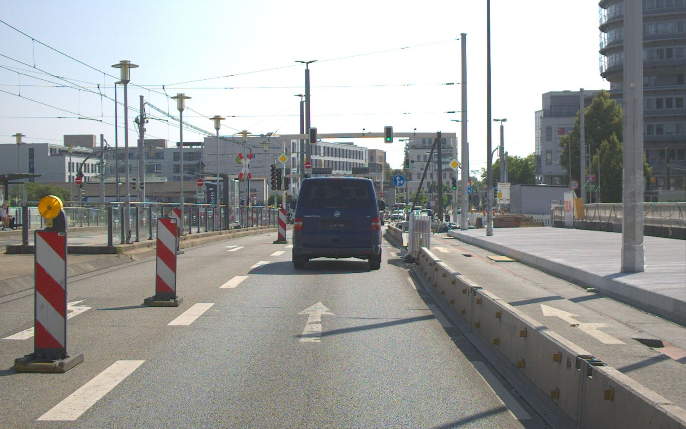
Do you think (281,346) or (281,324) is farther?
(281,324)

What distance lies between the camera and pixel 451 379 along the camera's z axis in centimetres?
1031

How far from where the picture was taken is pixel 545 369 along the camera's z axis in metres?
9.08

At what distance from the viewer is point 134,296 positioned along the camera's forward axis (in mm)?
18233

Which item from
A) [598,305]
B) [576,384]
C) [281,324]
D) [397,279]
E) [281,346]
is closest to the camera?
[576,384]

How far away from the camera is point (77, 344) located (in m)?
12.5

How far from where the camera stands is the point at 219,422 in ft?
27.1

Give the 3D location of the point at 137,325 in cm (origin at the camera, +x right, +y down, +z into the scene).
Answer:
(-239, 134, 1438)

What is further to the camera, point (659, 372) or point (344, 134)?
point (344, 134)

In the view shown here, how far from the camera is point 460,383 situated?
10054mm

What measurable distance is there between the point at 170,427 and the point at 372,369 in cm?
300

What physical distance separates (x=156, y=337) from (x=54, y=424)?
4850 mm

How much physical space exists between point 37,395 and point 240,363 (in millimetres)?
2326

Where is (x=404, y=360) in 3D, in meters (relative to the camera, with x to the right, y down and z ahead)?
(0.60, 1.40, 11.47)

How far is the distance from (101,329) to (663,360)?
6.16 metres

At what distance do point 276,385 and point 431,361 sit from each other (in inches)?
80.6

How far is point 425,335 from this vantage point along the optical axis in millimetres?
13550

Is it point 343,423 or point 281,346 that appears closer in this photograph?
point 343,423

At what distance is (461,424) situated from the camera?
8.27 metres

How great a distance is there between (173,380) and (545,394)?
122 inches

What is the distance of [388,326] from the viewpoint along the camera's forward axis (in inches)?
569

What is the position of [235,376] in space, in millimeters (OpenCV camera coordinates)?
(-893, 1397, 10361)

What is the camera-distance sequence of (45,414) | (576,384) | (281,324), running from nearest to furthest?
(576,384) → (45,414) → (281,324)
